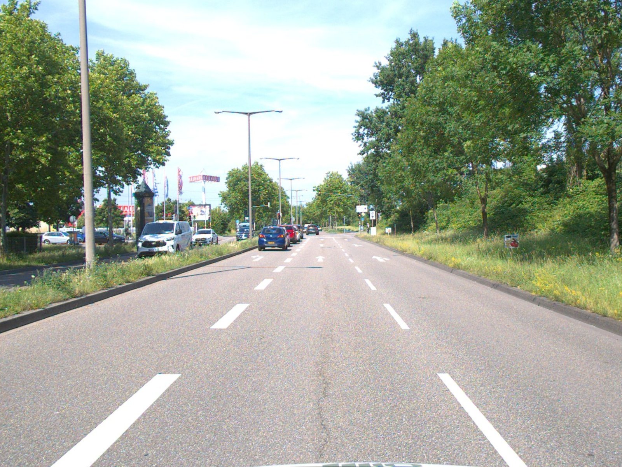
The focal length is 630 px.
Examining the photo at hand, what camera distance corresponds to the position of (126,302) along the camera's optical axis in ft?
42.9

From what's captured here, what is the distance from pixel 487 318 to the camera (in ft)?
34.7

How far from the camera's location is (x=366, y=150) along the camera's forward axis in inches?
2677

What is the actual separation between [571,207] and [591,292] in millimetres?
22259

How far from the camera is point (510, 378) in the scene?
6431mm

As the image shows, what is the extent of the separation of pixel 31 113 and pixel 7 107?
15.4 ft

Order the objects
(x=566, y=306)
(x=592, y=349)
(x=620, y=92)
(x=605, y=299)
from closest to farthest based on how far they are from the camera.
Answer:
(x=592, y=349) < (x=605, y=299) < (x=566, y=306) < (x=620, y=92)

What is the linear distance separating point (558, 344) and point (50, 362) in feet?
20.9

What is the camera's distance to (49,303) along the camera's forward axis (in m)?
11.2

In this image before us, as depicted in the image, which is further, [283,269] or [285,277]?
[283,269]

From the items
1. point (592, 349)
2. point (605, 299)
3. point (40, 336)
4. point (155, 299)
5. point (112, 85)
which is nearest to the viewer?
point (592, 349)

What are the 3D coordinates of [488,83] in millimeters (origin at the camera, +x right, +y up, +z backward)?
(4906, 3932, -17112)

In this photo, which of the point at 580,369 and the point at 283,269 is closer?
the point at 580,369

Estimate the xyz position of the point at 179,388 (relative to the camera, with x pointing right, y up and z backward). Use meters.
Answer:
(-1.28, -1.44, -6.21)

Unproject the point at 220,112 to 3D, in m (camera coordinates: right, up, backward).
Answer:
(-7.08, 8.98, -49.31)

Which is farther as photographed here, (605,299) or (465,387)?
(605,299)

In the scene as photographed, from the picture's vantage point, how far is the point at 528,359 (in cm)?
734

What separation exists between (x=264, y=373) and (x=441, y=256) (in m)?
19.1

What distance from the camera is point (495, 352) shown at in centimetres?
777

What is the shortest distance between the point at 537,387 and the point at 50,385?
4789 mm

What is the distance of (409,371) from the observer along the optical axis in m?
6.82

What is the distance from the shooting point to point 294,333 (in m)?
9.31

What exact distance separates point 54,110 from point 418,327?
75.0 feet
